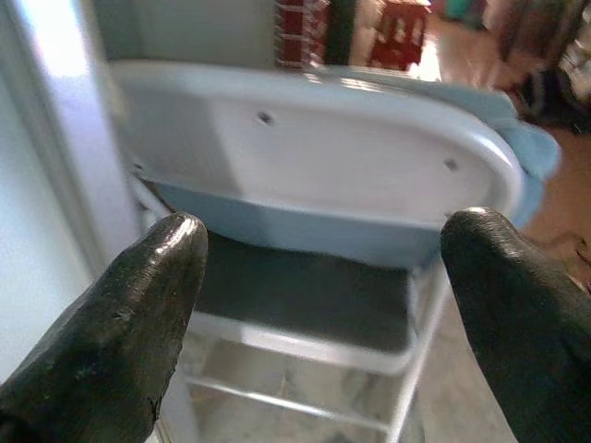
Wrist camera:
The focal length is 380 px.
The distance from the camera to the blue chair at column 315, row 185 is 36.6 cm.
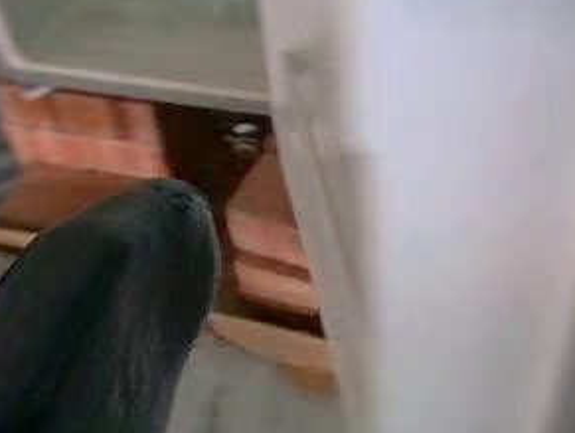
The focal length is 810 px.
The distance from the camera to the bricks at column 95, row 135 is 98.1 cm.
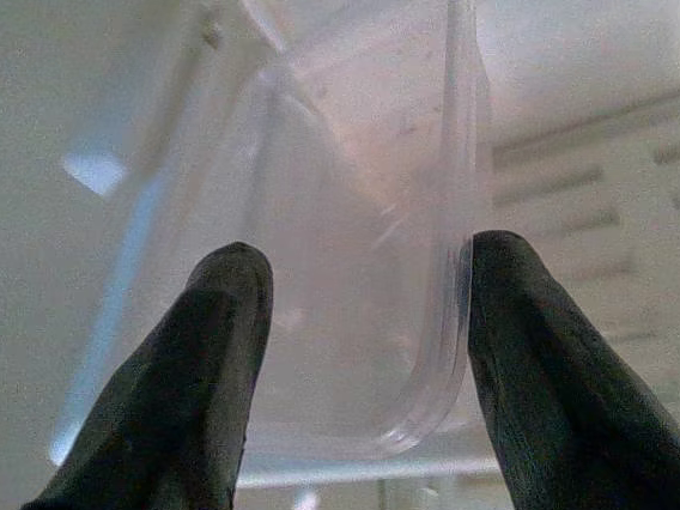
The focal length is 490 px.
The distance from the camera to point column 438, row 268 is 9.7 cm.
